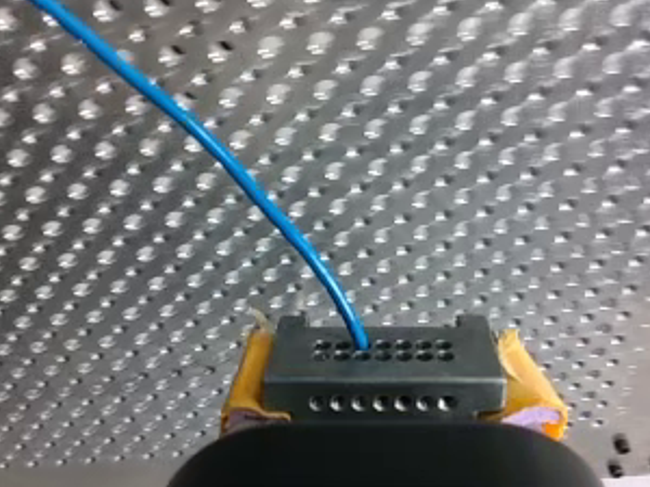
1. Depth reading at point (204, 412), in inches? Roughly is fine. Just the number.
16
2. What distance is point (66, 195) from the camera at, in inches? Roughly is fine. Just the number.
12
3. depth of point (232, 221)
Answer in inches. Roughly is fine. Just the number.
13
